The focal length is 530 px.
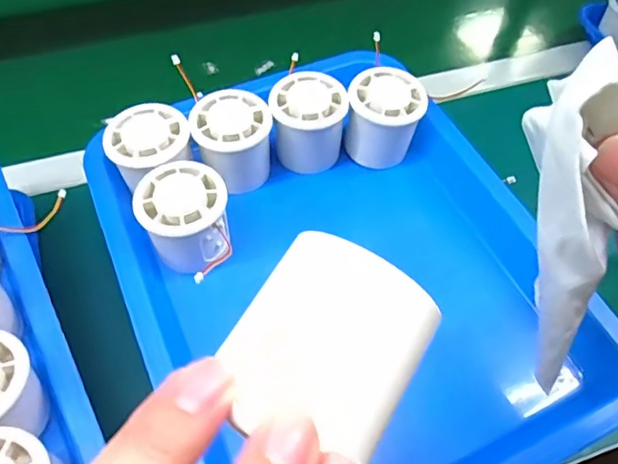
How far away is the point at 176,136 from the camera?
36.1cm

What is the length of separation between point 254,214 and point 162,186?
0.267ft

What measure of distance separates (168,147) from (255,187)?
0.07 metres

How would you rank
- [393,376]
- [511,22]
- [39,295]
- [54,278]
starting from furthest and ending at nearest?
1. [511,22]
2. [54,278]
3. [39,295]
4. [393,376]

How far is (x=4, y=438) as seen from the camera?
0.26m

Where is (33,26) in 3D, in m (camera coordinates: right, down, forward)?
(-0.618, -0.461, 1.190)

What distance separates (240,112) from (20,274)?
17.8 cm

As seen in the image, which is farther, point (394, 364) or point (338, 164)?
point (338, 164)

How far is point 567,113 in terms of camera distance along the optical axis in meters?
0.16

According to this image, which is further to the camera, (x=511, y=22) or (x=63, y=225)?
(x=511, y=22)

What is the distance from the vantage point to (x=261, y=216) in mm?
399

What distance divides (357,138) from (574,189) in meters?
0.24

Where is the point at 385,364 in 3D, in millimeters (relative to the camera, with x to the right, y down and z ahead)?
(21, 35, 143)

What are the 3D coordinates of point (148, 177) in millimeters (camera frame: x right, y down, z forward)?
(-103, -35, 342)

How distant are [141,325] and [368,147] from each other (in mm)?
205

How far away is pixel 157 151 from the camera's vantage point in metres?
0.35

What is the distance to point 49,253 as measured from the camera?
0.43 m

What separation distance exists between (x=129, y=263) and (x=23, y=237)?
0.247 feet

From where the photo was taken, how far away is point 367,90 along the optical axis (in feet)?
1.27

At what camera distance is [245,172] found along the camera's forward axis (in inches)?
14.98

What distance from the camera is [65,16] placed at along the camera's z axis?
1.22 meters

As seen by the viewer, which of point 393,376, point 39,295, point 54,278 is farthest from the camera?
point 54,278
